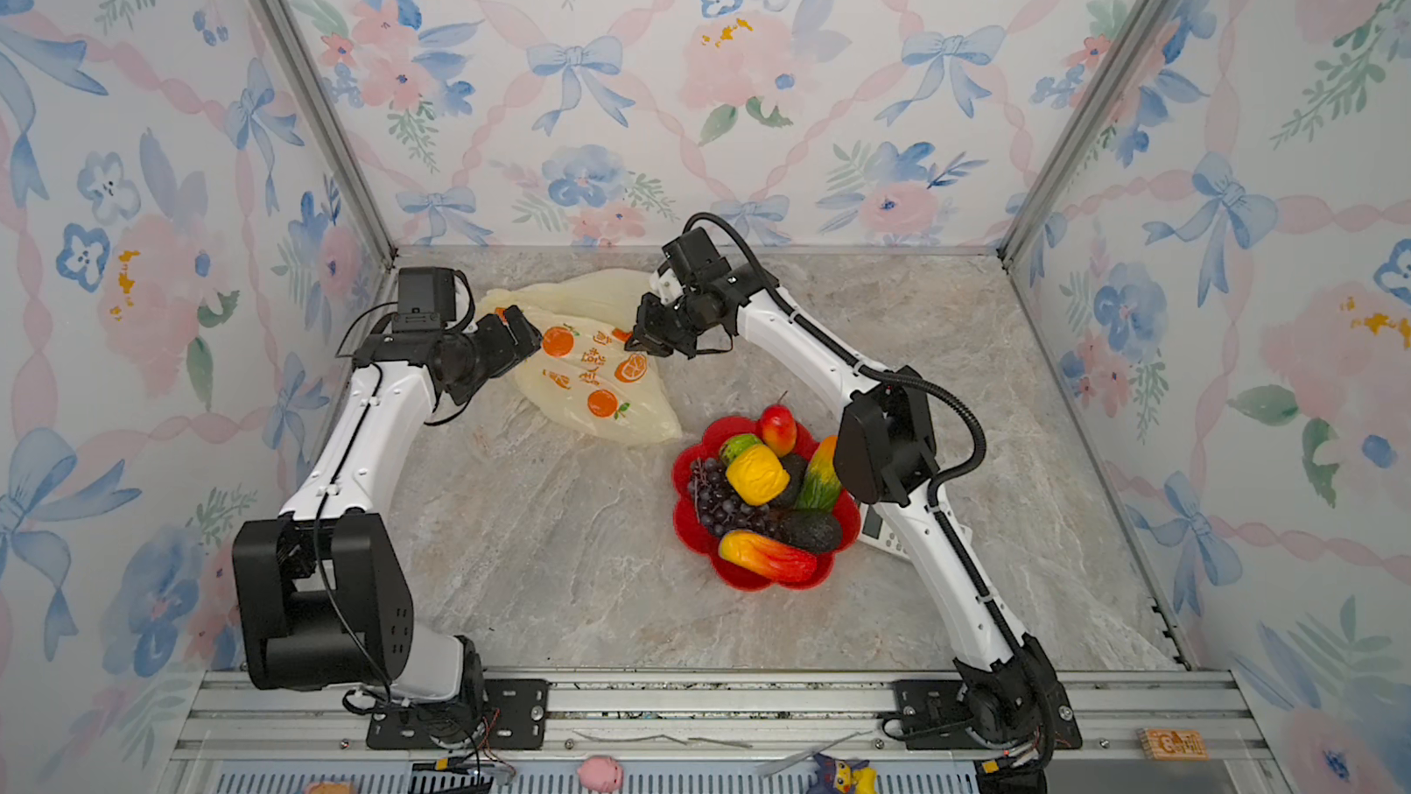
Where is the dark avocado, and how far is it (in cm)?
(815, 529), 82.9 cm
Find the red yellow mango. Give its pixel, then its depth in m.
(757, 552), 0.810 m
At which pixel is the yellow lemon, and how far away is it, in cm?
(758, 476), 83.3 cm
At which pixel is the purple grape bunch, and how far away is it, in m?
(717, 502), 0.883 m
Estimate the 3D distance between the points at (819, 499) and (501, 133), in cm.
76.4
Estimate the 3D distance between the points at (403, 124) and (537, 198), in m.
0.253
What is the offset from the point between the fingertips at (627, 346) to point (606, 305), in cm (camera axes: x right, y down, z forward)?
-3.7, -6.4, 6.2
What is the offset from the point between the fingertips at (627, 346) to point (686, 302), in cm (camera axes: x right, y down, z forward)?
8.6, -6.4, -12.1
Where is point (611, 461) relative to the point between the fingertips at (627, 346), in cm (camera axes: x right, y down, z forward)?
-2.2, 16.9, -3.2
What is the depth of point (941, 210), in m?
1.227
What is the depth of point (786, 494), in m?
0.871
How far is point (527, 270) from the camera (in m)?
1.216
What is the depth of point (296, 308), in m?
0.996
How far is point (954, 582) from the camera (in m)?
0.666
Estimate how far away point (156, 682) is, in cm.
70.3
